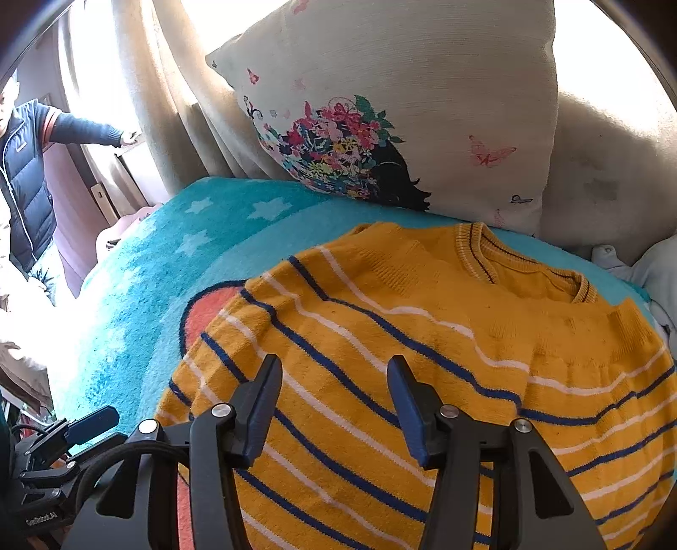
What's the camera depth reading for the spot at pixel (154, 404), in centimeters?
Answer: 17.0
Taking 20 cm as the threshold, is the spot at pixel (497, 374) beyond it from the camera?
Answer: no
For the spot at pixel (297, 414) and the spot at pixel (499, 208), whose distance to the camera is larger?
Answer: spot at pixel (499, 208)
